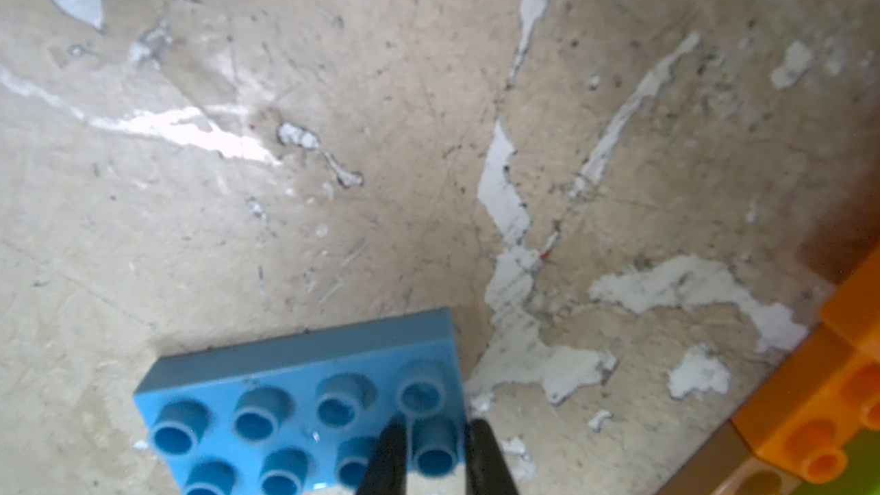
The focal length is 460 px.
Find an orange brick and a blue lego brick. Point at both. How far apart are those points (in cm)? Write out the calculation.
Orange brick: at (830, 394), depth ≈ 9.6 cm
Blue lego brick: at (268, 416), depth ≈ 8.8 cm
Difference in the image plane ≈ 11.4 cm
Depth difference = 9.6 - 8.8 = 0.8 cm
Straight-line distance = sqrt(difference in the image plane^2 + depth difference^2) = sqrt(11.4^2 + 0.8^2) = 11.4 cm
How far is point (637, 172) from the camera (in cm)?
8.7
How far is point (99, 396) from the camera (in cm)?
10.2
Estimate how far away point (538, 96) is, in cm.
8.1
